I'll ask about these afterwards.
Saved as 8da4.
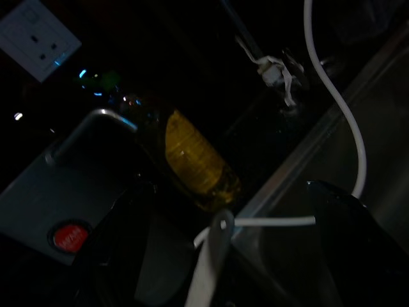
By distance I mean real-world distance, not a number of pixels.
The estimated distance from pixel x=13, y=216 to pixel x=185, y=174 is 9 in.
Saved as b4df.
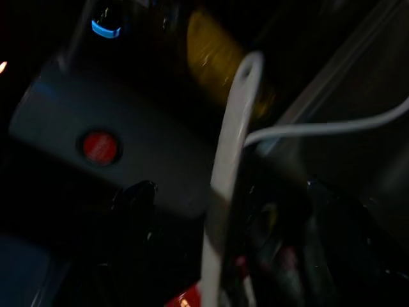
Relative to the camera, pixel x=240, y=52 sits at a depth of 14 in.
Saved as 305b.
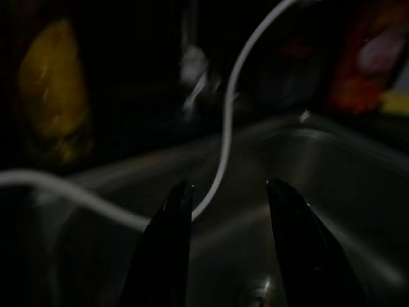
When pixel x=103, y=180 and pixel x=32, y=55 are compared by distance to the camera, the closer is pixel x=32, y=55.
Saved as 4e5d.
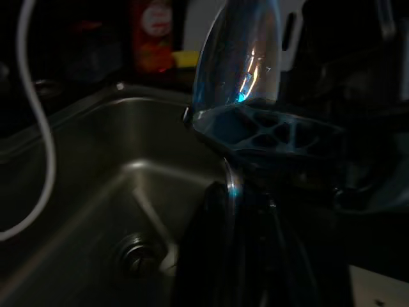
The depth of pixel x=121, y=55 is 24 in.
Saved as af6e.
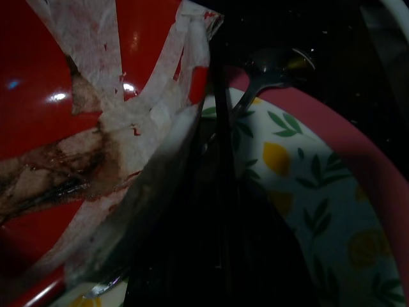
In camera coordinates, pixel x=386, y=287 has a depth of 4 in.
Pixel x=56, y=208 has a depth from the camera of 4 in.
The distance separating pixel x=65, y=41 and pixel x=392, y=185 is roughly 6 in.
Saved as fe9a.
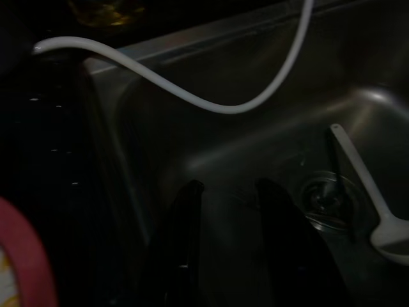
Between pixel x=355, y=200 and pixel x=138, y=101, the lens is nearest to pixel x=138, y=101.
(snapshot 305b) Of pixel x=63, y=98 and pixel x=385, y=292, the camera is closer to pixel x=63, y=98.
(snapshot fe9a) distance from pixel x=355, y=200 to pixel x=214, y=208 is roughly 8 in
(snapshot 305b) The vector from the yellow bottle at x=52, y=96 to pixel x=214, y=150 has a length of 9 in.
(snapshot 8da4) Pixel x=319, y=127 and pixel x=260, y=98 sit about 5 in from each other.
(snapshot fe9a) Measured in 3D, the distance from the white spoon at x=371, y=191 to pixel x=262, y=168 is 6 in.
